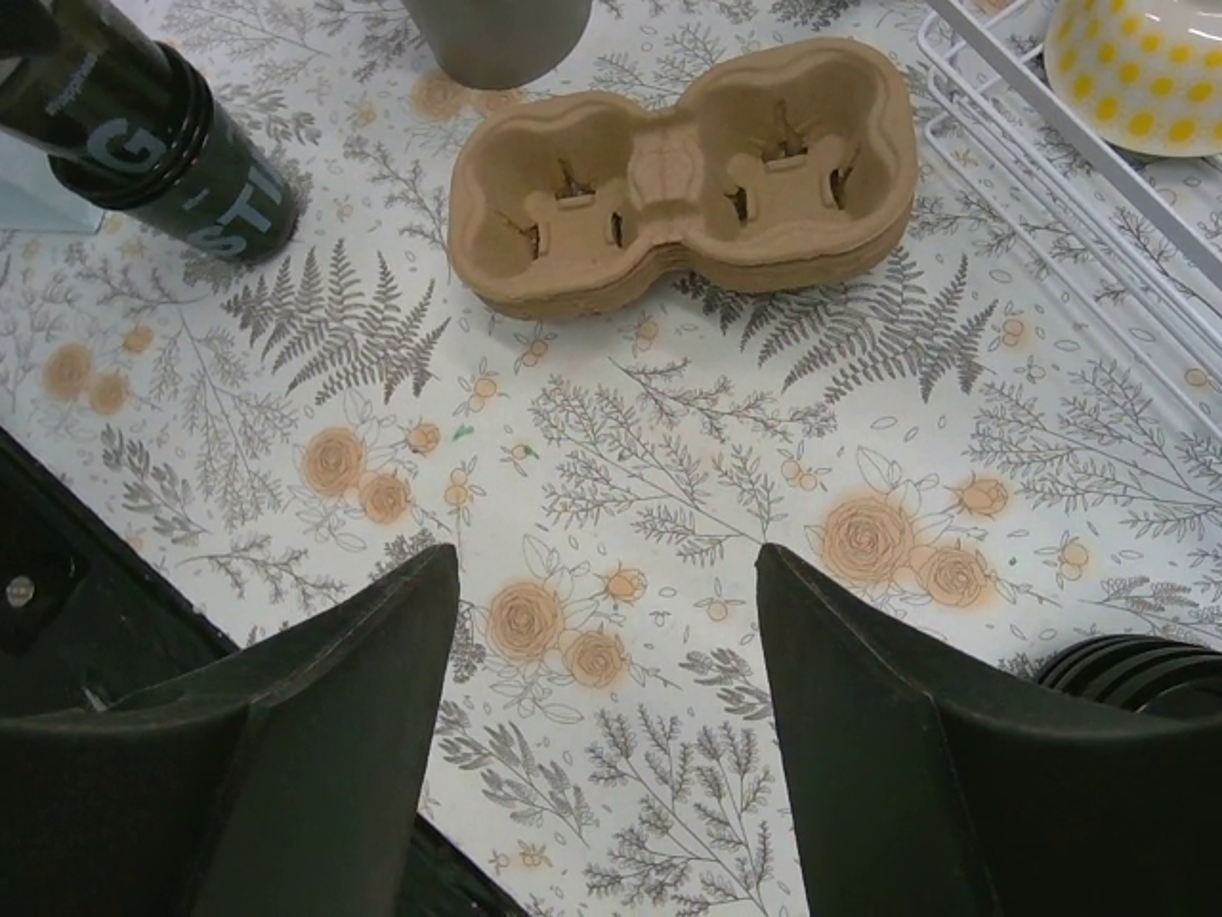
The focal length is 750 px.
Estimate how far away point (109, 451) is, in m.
0.47
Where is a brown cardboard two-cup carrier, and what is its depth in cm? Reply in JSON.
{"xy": [774, 182], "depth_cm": 37.1}
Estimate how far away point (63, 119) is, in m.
0.33
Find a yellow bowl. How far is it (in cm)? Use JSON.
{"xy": [1135, 65], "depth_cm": 32.2}
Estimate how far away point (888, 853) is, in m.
0.08
